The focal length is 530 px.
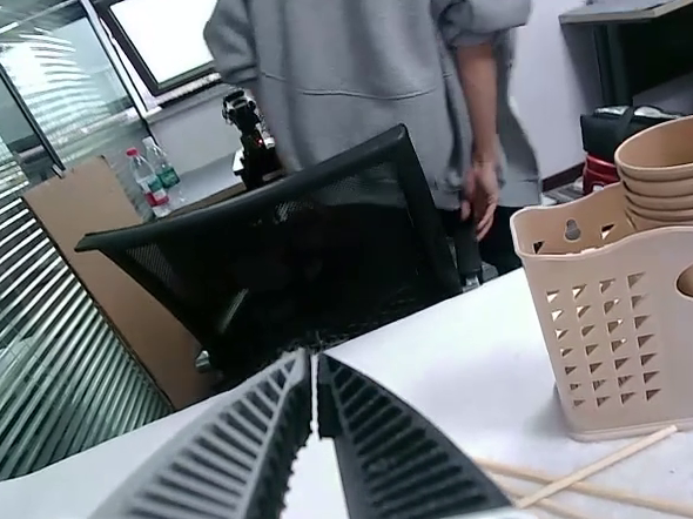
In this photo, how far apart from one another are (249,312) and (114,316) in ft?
1.020

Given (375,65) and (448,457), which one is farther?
(375,65)

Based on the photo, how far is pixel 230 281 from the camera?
0.827m

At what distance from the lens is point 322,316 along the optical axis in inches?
34.32

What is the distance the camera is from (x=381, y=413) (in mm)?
104

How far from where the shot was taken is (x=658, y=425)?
1.146 ft

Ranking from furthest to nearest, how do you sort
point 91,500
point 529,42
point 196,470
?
point 529,42 > point 91,500 > point 196,470

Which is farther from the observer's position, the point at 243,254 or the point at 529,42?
the point at 529,42

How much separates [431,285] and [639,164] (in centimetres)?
53.1

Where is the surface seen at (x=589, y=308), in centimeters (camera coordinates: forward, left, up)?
(32.7, -14.6, -2.9)

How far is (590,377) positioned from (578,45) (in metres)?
2.085

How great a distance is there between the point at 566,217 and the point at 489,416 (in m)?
0.159

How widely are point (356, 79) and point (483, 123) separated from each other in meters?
0.208

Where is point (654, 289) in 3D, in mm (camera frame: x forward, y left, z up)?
(317, -179, -17)

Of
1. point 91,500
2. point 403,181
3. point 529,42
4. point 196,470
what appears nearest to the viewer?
point 196,470

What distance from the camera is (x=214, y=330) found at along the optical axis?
884 millimetres

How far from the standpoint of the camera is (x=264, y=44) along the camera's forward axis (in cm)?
79.2

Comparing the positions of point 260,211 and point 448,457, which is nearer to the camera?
point 448,457

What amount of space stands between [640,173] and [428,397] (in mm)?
245

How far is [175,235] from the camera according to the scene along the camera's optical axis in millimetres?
779

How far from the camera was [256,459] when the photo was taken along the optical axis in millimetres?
91

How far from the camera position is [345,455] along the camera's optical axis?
0.321 feet

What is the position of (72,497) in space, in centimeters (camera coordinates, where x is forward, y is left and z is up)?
(56.4, 29.4, -25.5)
